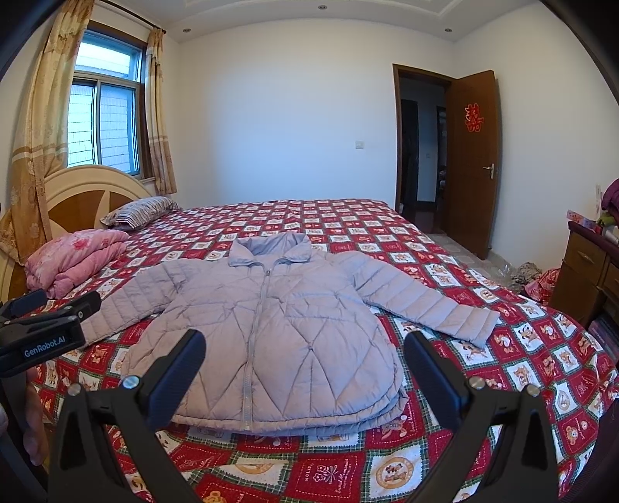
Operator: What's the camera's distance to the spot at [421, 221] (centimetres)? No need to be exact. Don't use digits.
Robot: three hundred forty-eight centimetres
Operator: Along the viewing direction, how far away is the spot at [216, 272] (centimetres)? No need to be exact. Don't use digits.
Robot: sixty-two centimetres
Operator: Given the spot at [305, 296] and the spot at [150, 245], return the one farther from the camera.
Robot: the spot at [150, 245]
